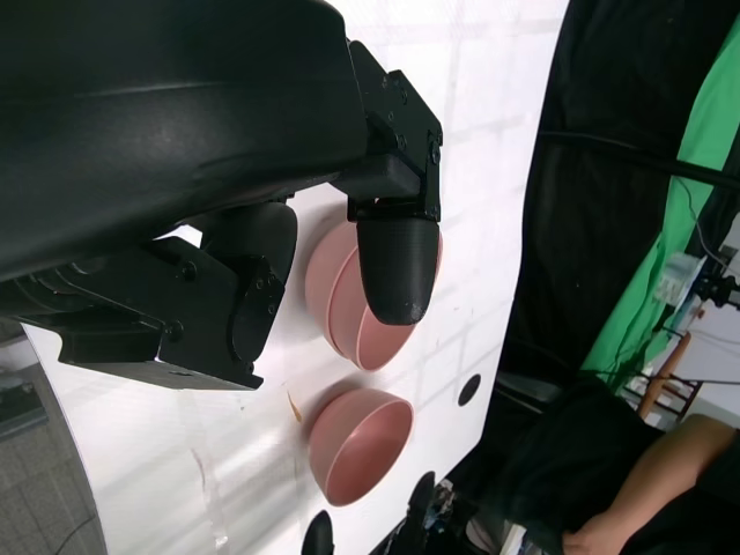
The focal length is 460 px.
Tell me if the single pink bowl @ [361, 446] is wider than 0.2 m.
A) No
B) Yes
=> A)
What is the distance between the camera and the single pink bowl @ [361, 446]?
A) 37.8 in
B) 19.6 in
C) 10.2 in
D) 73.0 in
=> B)
